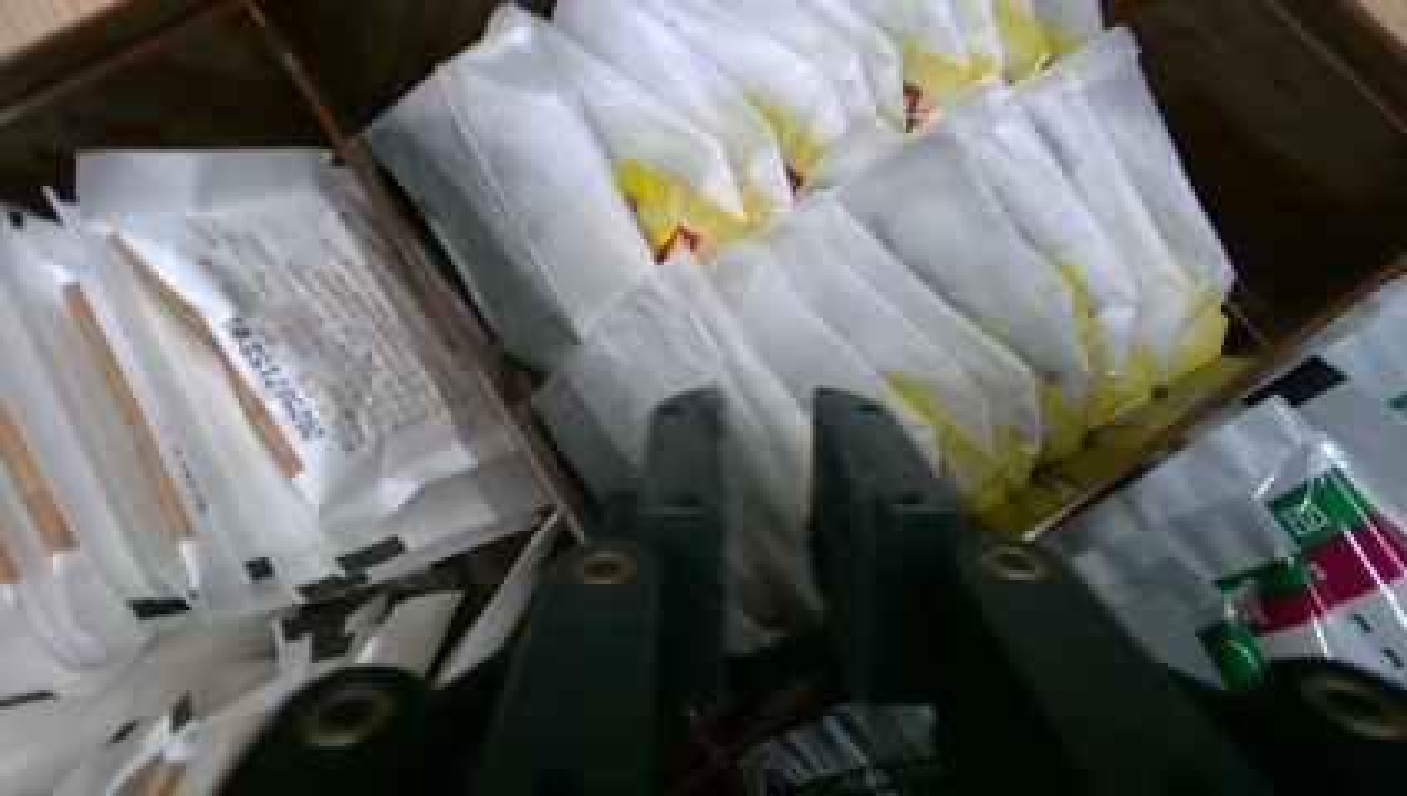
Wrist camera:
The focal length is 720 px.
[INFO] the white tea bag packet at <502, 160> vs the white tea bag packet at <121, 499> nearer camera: white tea bag packet at <121, 499>
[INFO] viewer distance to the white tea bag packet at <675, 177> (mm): 128
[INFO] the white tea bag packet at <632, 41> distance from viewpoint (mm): 129
